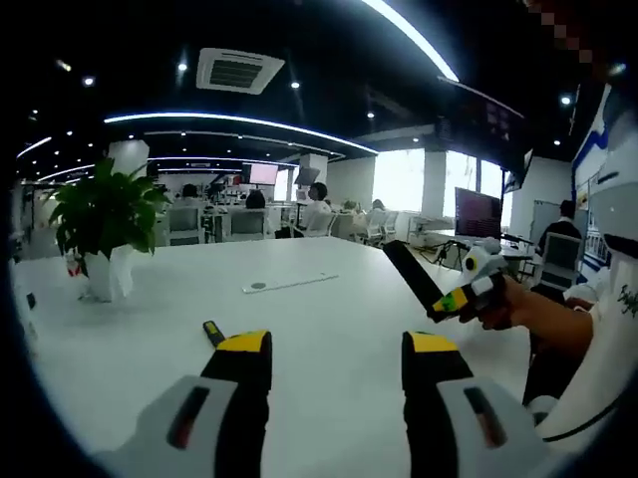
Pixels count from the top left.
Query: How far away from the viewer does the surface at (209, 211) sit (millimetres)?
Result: It's about 2784 millimetres away.
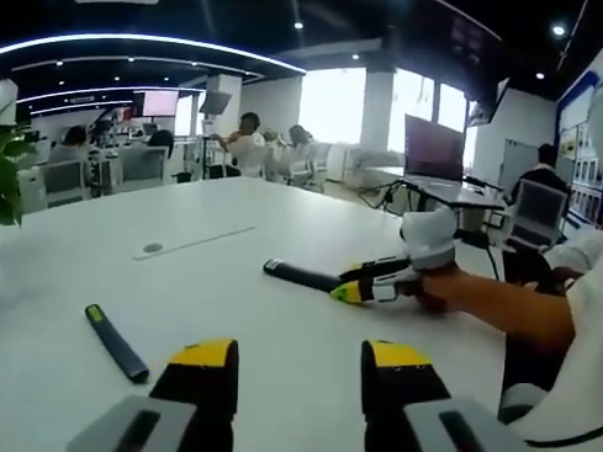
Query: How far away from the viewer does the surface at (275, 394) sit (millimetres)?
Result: It's about 204 millimetres away.
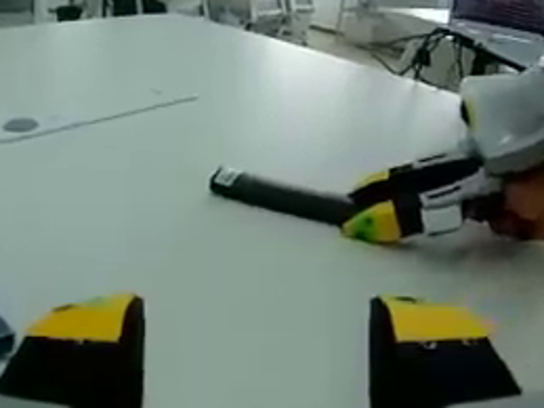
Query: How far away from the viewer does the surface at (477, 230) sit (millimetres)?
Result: It's about 387 millimetres away.
